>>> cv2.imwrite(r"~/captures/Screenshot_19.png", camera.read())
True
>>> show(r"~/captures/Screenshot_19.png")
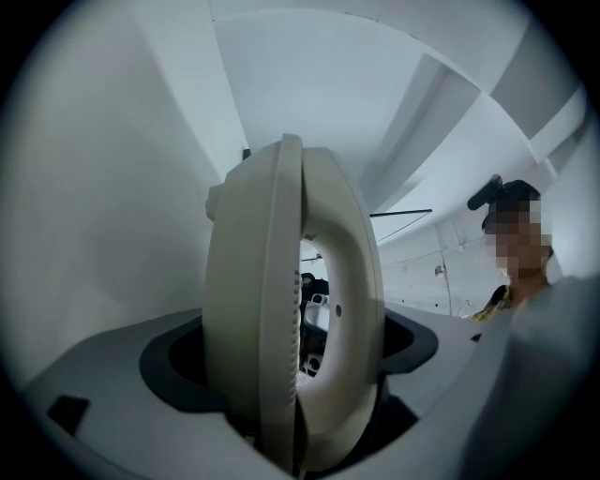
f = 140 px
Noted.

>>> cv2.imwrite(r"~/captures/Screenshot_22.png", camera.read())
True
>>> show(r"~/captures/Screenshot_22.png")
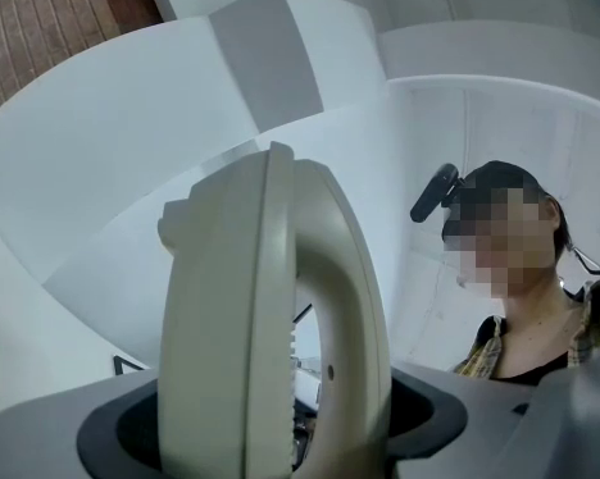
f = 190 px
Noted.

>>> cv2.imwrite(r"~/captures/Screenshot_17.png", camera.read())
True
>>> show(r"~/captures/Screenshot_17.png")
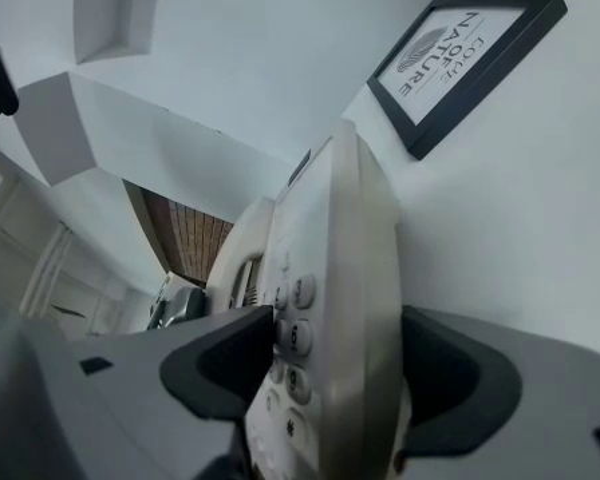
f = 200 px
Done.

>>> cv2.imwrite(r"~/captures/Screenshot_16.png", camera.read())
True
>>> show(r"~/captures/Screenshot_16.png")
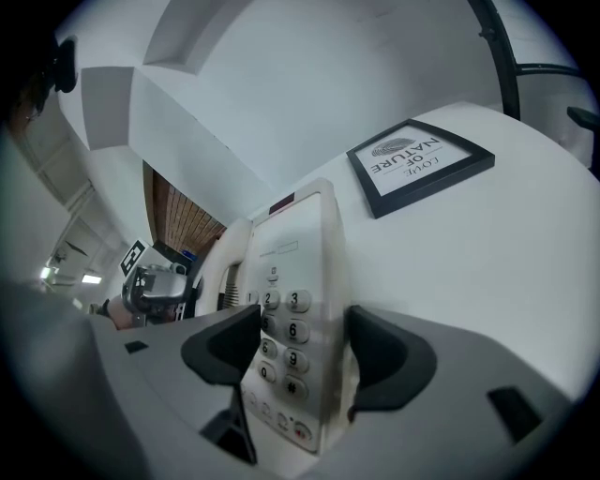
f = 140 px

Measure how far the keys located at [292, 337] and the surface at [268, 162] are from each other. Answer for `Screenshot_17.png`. 18.1 inches.
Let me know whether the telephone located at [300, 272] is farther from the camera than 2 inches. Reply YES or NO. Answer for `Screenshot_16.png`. YES.
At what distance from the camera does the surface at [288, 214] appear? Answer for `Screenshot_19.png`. 2.7 inches.
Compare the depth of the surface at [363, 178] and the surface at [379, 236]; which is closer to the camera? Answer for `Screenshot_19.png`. The surface at [363, 178].
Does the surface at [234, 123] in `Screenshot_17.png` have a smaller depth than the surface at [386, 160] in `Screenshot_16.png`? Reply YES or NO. NO.
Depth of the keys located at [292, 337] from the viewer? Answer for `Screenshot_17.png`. 3.4 inches.
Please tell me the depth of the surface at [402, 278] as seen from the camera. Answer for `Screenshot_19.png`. 106.7 inches.
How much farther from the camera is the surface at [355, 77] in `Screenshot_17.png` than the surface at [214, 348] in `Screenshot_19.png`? 8.9 inches.
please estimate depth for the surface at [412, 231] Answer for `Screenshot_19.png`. 83.5 inches.
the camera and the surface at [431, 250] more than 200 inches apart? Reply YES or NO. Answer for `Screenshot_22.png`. NO.
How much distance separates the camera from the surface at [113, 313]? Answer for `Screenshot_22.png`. 19.2 inches.
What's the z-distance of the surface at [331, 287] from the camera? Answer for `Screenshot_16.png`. 2.9 inches.
